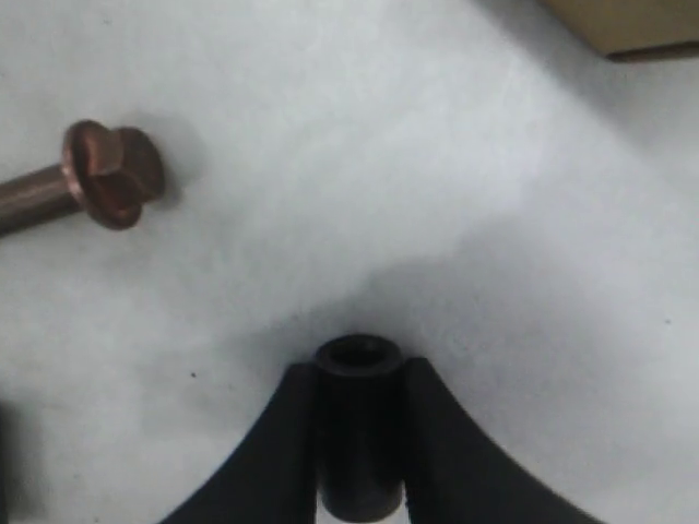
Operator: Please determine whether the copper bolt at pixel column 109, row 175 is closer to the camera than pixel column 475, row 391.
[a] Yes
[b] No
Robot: [a]
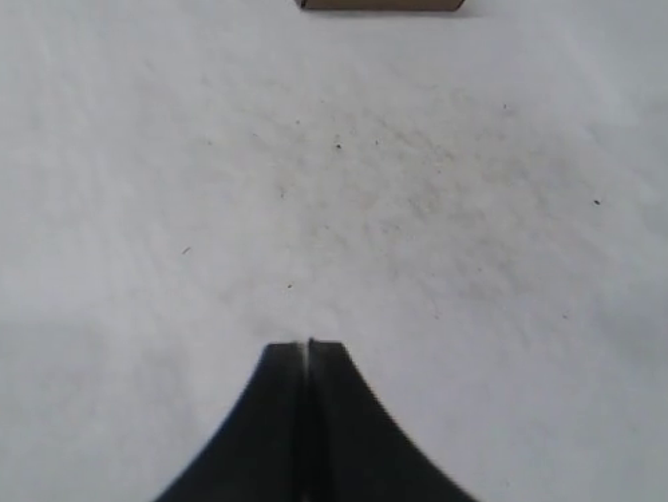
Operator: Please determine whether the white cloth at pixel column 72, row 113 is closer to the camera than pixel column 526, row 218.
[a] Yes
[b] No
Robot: [a]
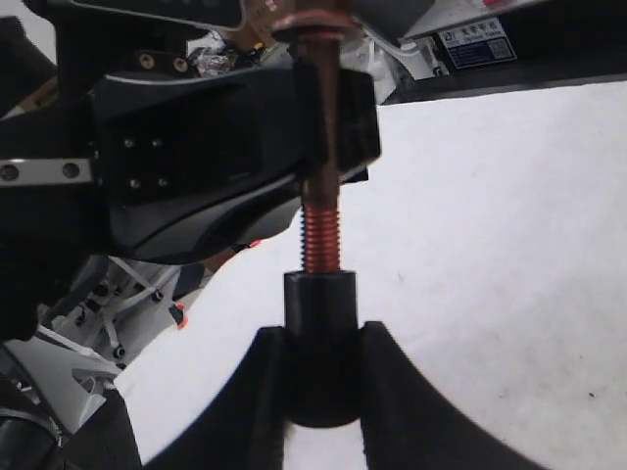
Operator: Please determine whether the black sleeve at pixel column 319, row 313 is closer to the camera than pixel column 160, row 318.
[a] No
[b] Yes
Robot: [b]
